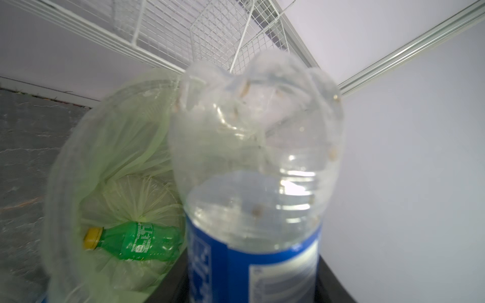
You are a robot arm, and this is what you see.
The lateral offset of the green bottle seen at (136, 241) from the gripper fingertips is 19 cm to the left.
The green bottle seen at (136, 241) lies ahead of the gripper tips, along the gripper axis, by 14 cm.
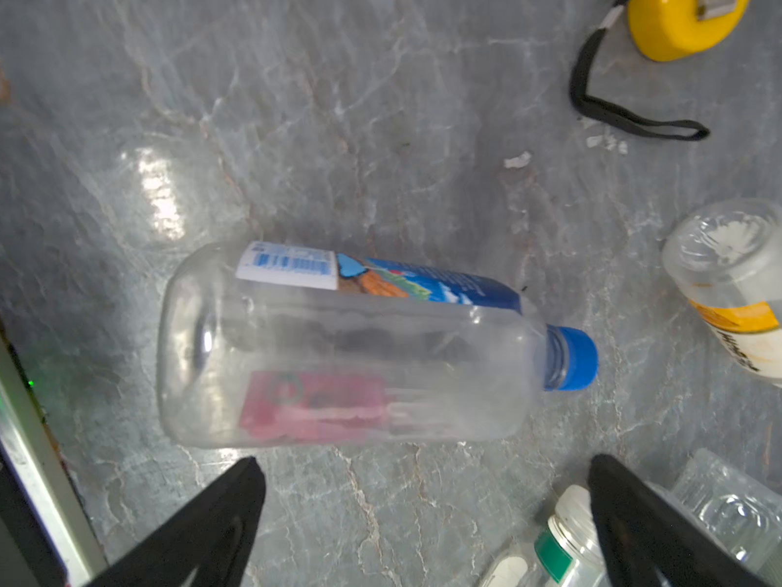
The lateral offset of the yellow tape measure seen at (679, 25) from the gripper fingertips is 13 cm to the right.
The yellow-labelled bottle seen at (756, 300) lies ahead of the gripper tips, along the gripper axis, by 10 cm.
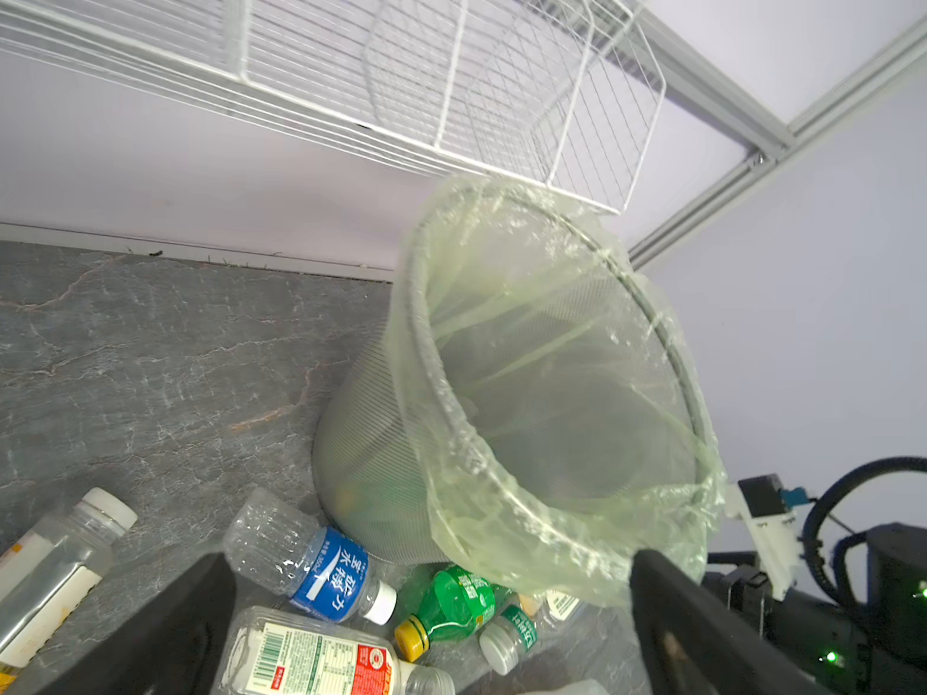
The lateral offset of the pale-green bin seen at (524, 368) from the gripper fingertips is 11 cm to the right.
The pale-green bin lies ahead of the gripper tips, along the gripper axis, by 31 cm.
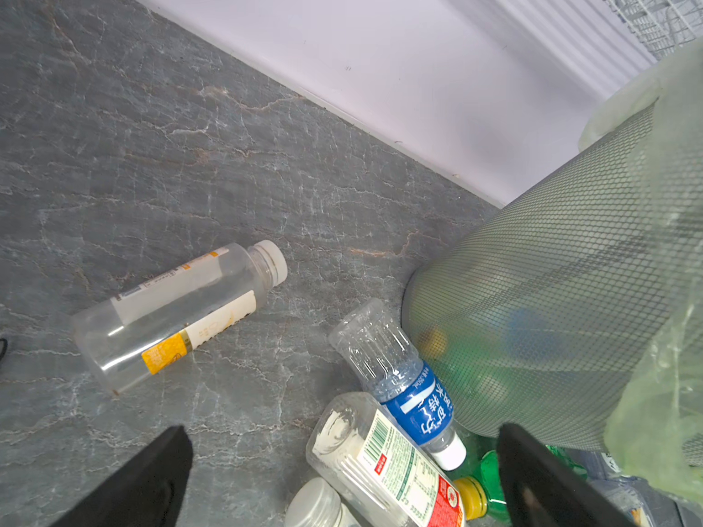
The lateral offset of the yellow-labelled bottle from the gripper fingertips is 11 cm to the left.
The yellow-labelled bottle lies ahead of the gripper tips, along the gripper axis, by 12 cm.
